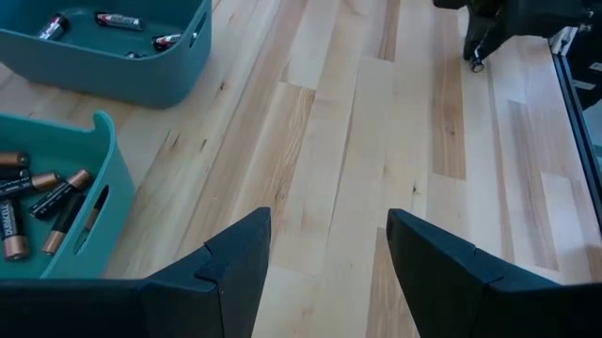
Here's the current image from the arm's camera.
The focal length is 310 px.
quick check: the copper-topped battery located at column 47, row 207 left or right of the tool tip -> Left
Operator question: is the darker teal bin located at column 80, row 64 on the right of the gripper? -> No
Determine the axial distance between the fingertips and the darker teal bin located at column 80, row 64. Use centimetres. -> Roughly 17.6 centimetres
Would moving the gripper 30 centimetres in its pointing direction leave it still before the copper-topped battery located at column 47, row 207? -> No
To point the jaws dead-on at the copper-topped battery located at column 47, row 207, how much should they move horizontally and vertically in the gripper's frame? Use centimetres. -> Left by 21.4 centimetres, down by 5.3 centimetres
